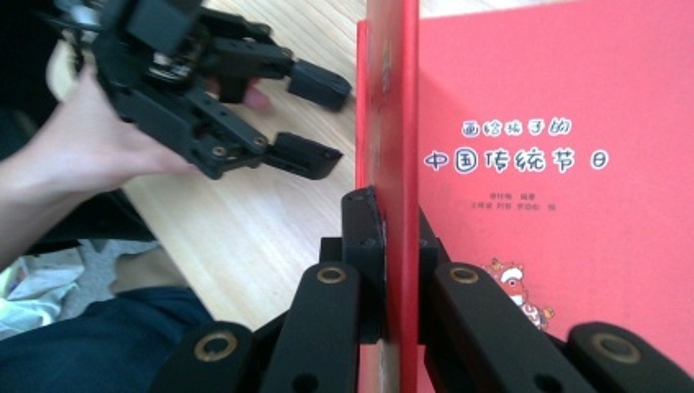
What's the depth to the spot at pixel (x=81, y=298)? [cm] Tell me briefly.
Along the camera's viewing axis, the spot at pixel (x=81, y=298) is 137 centimetres out.
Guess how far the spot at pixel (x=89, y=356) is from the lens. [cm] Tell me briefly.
The spot at pixel (x=89, y=356) lies at roughly 30 centimetres from the camera.
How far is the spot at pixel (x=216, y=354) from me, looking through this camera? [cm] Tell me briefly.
Along the camera's viewing axis, the spot at pixel (x=216, y=354) is 5 centimetres out.
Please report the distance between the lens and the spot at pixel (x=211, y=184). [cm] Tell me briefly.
The depth of the spot at pixel (x=211, y=184) is 31 centimetres.
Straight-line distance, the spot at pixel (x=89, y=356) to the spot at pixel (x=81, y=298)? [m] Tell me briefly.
Between the spot at pixel (x=89, y=356) and the spot at pixel (x=81, y=298), the distance is 1.36 metres.
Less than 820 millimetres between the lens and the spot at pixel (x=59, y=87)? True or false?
true
